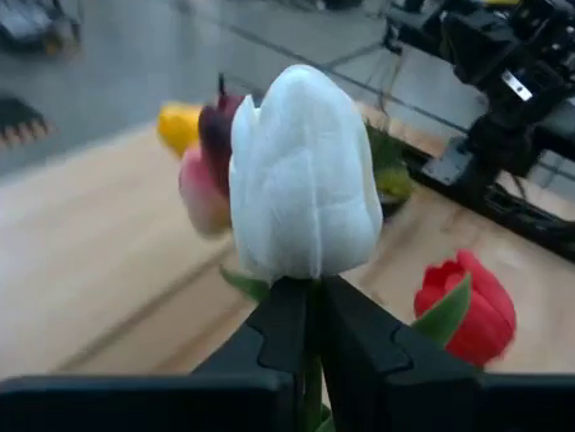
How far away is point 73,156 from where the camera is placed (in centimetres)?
40.8

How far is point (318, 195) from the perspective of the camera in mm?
92

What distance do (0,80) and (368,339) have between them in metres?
3.014

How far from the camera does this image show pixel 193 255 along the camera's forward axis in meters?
0.350

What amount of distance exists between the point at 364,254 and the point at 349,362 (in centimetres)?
3.1

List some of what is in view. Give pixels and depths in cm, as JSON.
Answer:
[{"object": "white tulip", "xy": [303, 175], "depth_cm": 9.2}]

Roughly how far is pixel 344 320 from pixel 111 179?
374mm

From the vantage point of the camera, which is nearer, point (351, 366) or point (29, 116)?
point (351, 366)

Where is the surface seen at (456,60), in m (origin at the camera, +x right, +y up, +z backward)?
(0.200, 0.185, -0.495)

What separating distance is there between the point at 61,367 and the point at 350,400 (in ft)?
0.818

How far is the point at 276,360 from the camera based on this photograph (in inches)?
2.42

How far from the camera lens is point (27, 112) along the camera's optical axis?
2.228 metres

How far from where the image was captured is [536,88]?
456 mm

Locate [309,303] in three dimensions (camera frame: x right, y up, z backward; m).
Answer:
(0.005, -0.019, -0.088)

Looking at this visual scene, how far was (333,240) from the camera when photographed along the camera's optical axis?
94 millimetres

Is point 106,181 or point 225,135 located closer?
point 225,135

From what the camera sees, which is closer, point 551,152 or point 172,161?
point 172,161

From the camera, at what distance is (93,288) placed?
30.3 centimetres
